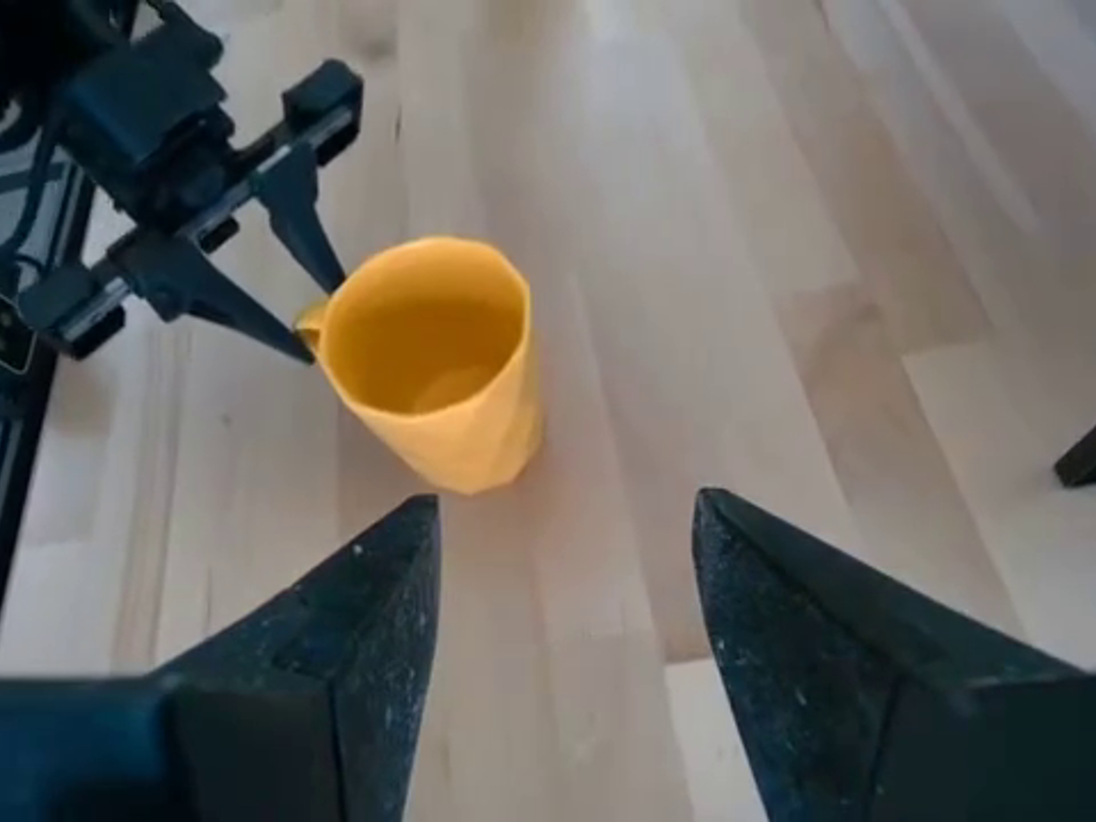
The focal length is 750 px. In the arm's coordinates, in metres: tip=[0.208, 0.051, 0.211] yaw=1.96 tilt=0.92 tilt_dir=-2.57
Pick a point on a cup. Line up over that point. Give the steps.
Cup: pixel (418, 334)
Spot straight below the gripper: (647, 736)
Offset right in the image: about -0.084 m
Offset up in the image: about 0.169 m
Image right, in the arm's axes = (cos(yaw), sin(yaw)) = (cos(1.96), sin(1.96)) = (-0.379, 0.925)
Image up, in the arm's axes = (-sin(yaw), cos(yaw)) = (-0.925, -0.379)
Move = offset right * image right + offset up * image up = -0.084 * (-0.379, 0.925) + 0.169 * (-0.925, -0.379) = (-0.124, -0.142) m
Goal = tip + move = (0.208, 0.051) + (-0.124, -0.142) = (0.084, -0.091) m
Length of the move = sqrt((-0.124)^2 + (-0.142)^2) = 0.189 m
Already lined up (within 0.02 m)? 0.189 >= 0.02, so no
